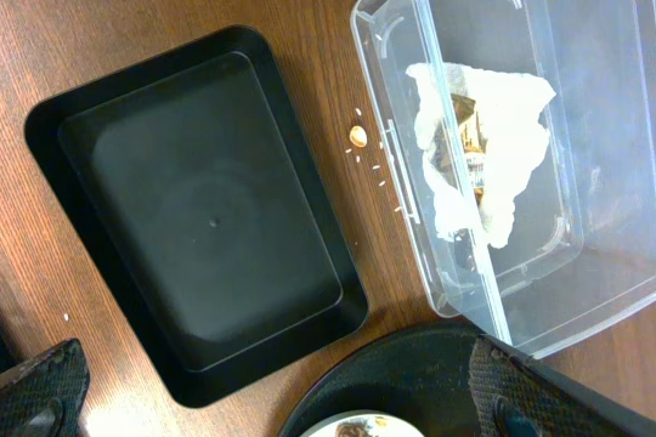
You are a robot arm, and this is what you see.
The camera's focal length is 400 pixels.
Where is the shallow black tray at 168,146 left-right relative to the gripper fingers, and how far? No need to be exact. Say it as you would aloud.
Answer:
Left by ninety-five millimetres
